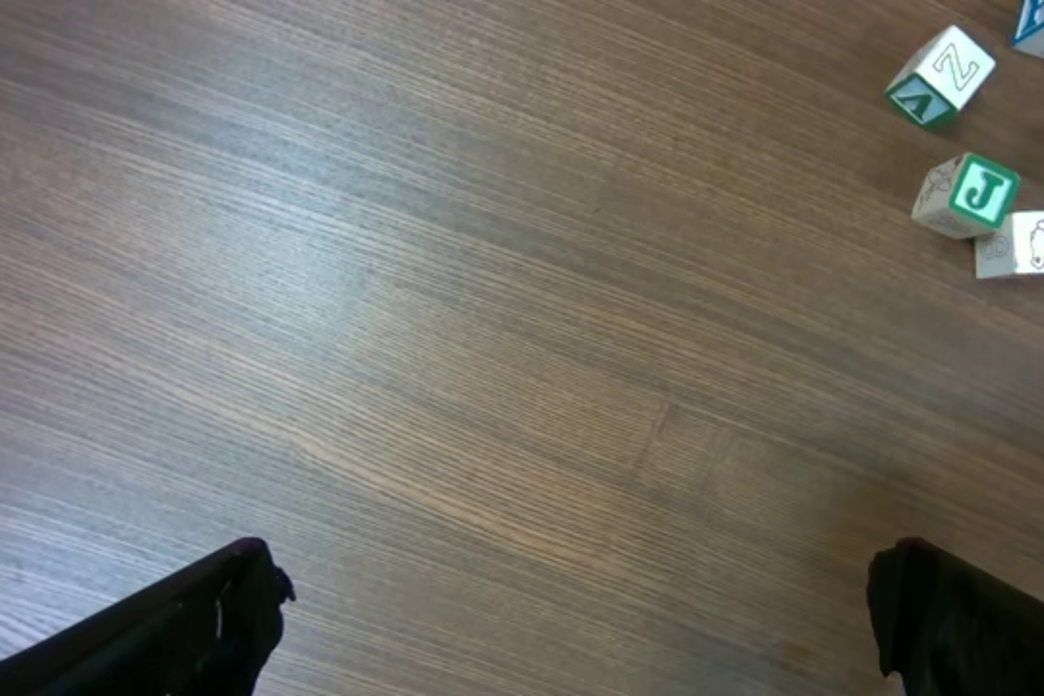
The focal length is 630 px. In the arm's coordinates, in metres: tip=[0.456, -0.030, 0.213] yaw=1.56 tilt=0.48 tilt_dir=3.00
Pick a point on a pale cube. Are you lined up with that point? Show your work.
Pale cube: at (952, 66)
Going straight down, the gripper lands at: (551, 422)
Gap right in the image ≈ 0.193 m
Gap up in the image ≈ 0.178 m
Image right, in the arm's axes = (cos(yaw), sin(yaw)) = (cos(1.56), sin(1.56)) = (0.011, 1.000)
Image up, in the arm's axes = (-sin(yaw), cos(yaw)) = (-1.000, 0.011)
Move = gap right × image right + gap up × image up = 0.193 × (0.011, 1.000) + 0.178 × (-1.000, 0.011) = (-0.176, 0.195) m
Goal = tip + move = (0.456, -0.030) + (-0.176, 0.195) = (0.280, 0.165) m
Distance to move = √((-0.176)² + 0.195²) = 0.263 m
Lined up (within 0.02 m)? 0.263 ≥ 0.02, so no
